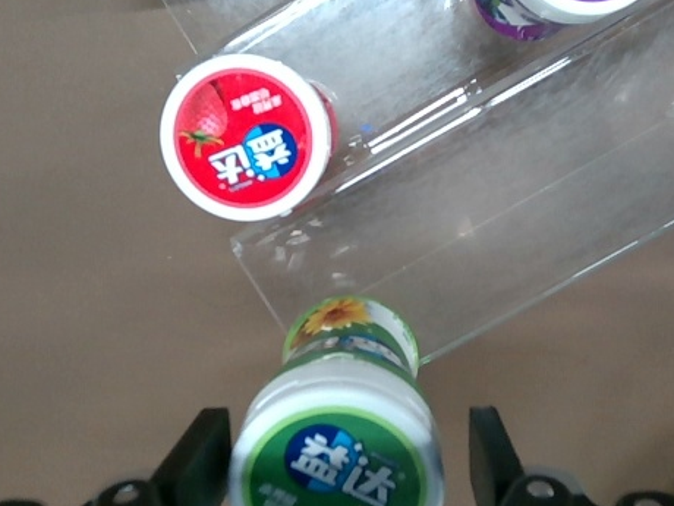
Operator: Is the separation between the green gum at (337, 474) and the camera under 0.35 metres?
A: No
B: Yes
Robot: B: Yes
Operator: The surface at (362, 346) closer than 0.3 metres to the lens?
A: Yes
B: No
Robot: A: Yes
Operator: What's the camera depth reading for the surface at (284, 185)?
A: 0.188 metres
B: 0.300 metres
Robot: A: 0.188 metres
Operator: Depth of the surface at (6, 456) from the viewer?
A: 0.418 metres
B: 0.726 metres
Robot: A: 0.418 metres
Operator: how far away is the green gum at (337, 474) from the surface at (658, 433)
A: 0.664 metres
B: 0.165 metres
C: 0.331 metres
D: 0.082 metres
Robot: C: 0.331 metres
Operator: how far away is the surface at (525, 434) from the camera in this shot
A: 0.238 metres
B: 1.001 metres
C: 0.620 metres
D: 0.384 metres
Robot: D: 0.384 metres
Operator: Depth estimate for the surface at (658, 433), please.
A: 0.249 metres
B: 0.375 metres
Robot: B: 0.375 metres
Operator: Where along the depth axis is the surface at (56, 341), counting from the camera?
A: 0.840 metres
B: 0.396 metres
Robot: B: 0.396 metres
